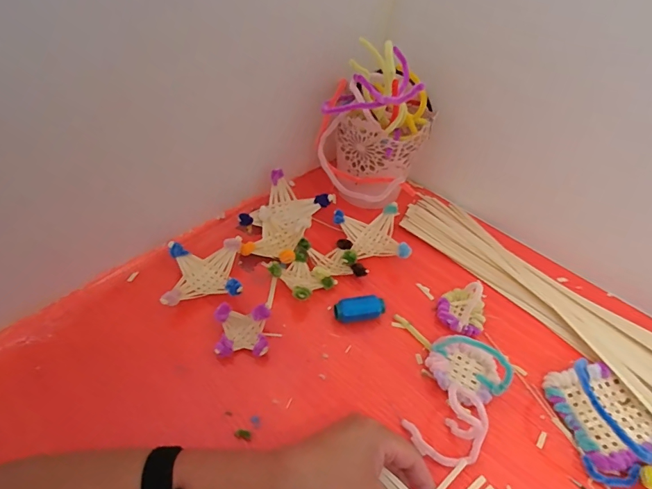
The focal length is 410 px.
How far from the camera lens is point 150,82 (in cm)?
30.7

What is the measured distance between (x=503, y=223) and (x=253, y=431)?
0.458 metres

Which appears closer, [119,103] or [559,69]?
[119,103]

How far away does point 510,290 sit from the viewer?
0.511m

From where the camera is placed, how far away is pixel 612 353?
459mm

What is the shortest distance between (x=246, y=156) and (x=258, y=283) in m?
0.163

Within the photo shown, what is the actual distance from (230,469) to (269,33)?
0.416m

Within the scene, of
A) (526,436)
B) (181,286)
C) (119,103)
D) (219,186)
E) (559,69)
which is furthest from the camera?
(559,69)

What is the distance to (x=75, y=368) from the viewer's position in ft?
1.370

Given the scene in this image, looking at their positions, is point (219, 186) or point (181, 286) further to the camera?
point (219, 186)

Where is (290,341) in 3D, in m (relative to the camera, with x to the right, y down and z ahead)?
(-0.039, 0.104, 0.437)

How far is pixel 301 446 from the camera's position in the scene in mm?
311

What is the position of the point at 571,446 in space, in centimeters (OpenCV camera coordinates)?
(22.7, 18.8, 38.9)

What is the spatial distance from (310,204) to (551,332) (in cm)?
32.7

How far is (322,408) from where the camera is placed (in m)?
0.392

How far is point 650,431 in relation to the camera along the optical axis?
1.319ft

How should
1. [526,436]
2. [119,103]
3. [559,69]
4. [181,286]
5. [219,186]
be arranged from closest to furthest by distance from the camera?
[119,103] < [526,436] < [181,286] < [219,186] < [559,69]

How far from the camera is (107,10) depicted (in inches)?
8.66

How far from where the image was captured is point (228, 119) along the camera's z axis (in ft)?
1.485

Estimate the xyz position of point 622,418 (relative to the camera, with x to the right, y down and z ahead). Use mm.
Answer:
(289, 170, 412)

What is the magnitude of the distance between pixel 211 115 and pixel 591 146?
49.7 cm

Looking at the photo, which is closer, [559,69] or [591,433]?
[591,433]

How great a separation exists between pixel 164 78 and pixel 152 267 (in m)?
0.234
